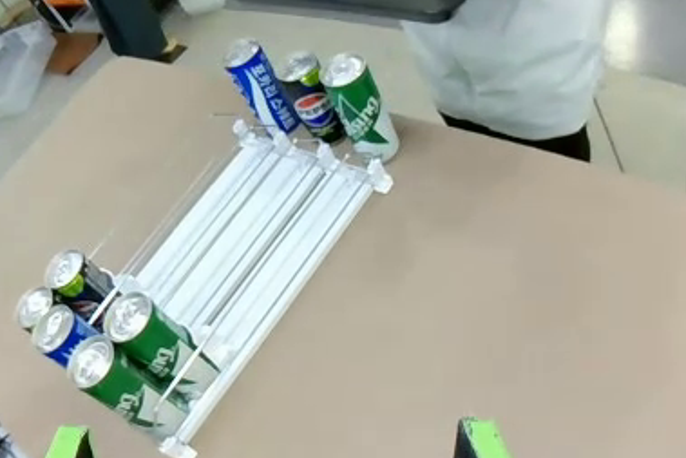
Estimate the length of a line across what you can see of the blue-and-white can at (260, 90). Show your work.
Physical size ≈ 13.0 cm
Endpoints: (235, 41), (281, 130)
Size in the image = sqrt((281 - 235)^2 + (130 - 41)^2) = 100 px
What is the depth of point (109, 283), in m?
0.715
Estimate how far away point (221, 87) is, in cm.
98.4
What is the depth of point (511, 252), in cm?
61.8
